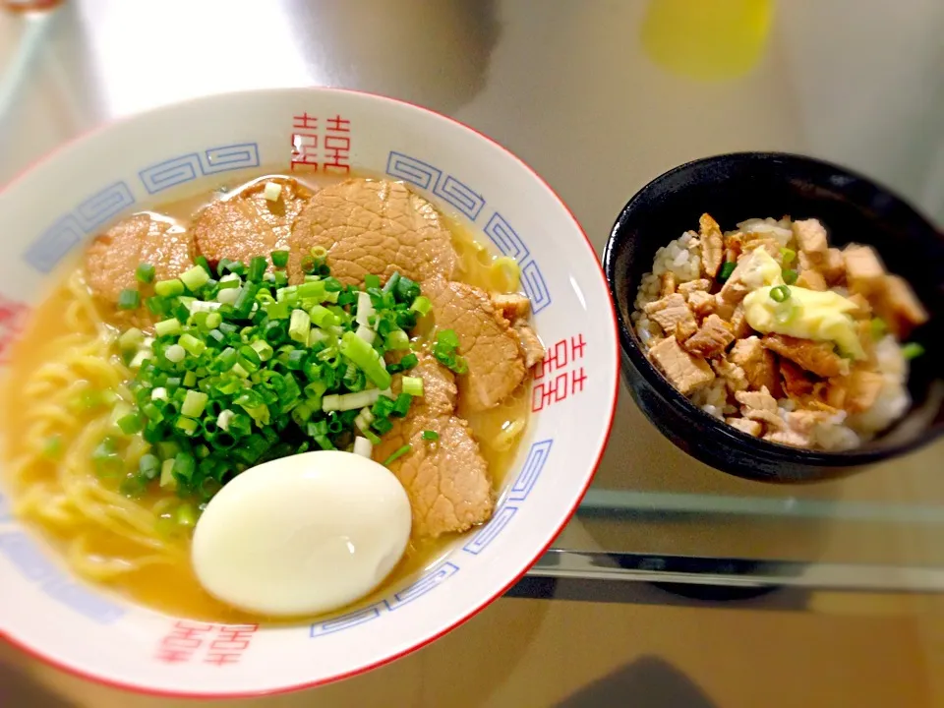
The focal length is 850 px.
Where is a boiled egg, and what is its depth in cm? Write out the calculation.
Position in the image: (302, 533)
Edge pixels: (194, 564), (408, 503)
Apparent span = √((408 − 194)² + (564 − 503)²) = 223 px
Physical span ≈ 5.4 cm
Depth = focal length × physical span / apparent span = 850 × 5.4 / 223 = 20.6 cm
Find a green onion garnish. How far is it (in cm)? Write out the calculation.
Position in the image: (259, 371)
Edge pixels: (96, 450), (430, 306)
Apparent span = √((430 − 96)² + (450 − 306)²) = 364 px
Physical span ≈ 9.8 cm
Depth = focal length × physical span / apparent span = 850 × 9.8 / 364 = 22.9 cm
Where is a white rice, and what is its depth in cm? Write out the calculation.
Position in the image: (718, 389)
Edge pixels: (653, 262), (889, 425)
Apparent span = √((889 − 653)² + (425 − 262)²) = 287 px
Physical span ≈ 7.8 cm
Depth = focal length × physical span / apparent span = 850 × 7.8 / 287 = 23.1 cm
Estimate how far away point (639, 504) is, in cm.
24.4
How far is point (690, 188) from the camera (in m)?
0.254
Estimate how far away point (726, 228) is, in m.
0.262
